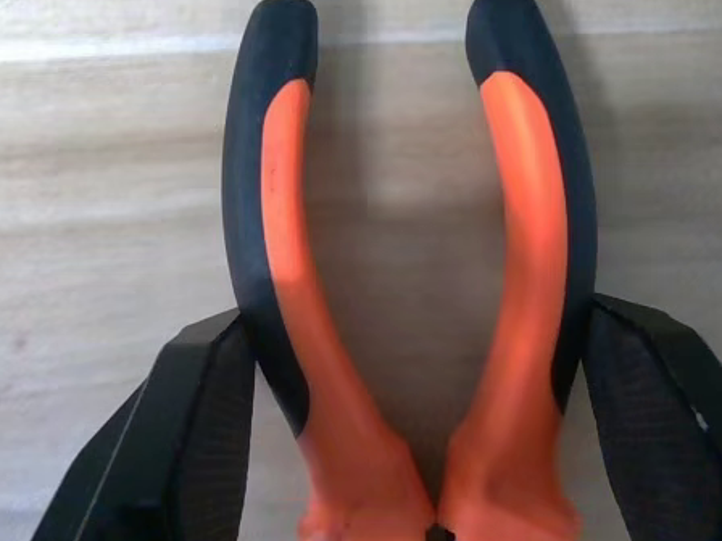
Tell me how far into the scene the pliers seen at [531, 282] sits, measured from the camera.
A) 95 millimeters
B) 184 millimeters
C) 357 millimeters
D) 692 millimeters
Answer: A)
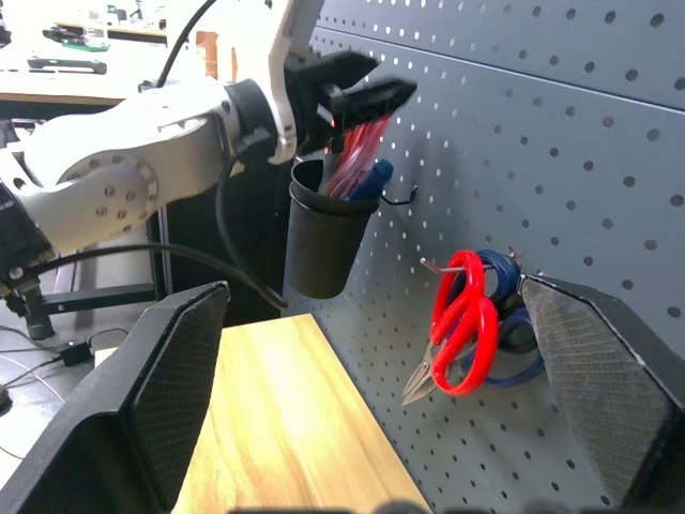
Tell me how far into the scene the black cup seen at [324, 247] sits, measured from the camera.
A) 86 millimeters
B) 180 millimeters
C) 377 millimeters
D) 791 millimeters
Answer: C)
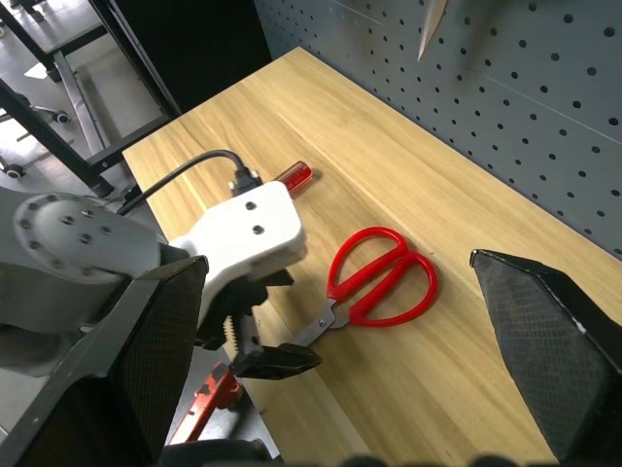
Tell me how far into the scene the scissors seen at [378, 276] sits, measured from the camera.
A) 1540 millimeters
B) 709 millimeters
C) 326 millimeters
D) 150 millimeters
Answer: C)
